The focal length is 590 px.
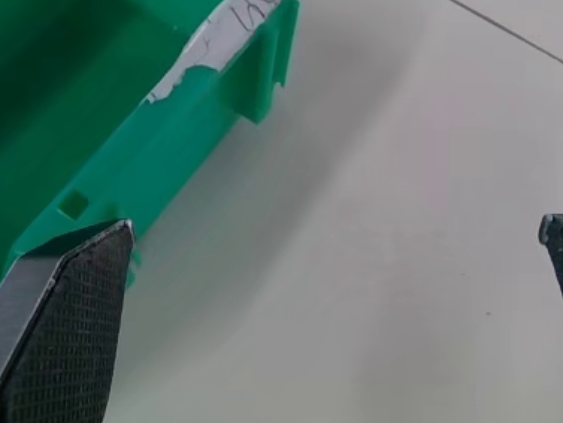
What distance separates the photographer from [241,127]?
25.0cm

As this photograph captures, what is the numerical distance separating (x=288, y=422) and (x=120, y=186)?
10.2cm

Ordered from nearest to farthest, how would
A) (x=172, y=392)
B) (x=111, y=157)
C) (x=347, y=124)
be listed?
(x=111, y=157)
(x=172, y=392)
(x=347, y=124)

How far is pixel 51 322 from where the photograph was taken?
0.067 metres

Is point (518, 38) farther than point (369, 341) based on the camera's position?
Yes

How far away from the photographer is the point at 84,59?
0.254 metres

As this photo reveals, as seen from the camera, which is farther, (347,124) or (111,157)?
(347,124)

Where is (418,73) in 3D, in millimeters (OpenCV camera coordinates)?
(64, -64, 277)

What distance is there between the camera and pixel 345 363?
215 mm

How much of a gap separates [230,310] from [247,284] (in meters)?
0.012

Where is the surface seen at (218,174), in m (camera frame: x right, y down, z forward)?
(-0.026, -0.015, 0.240)

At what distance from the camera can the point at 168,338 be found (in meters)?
0.210

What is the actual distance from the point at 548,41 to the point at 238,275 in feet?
0.652

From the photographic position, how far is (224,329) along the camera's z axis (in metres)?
0.215

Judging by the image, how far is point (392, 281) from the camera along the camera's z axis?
0.755 feet

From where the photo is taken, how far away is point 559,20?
0.304 metres

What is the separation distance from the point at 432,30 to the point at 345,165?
0.092 metres

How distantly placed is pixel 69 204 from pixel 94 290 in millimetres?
75

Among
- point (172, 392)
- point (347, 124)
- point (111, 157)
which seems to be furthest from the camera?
point (347, 124)

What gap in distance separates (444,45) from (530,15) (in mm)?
54

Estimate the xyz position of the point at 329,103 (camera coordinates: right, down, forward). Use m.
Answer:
(0.021, -0.048, 0.263)

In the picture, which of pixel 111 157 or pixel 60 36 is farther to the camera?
pixel 60 36

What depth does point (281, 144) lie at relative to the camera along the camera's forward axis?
251 millimetres
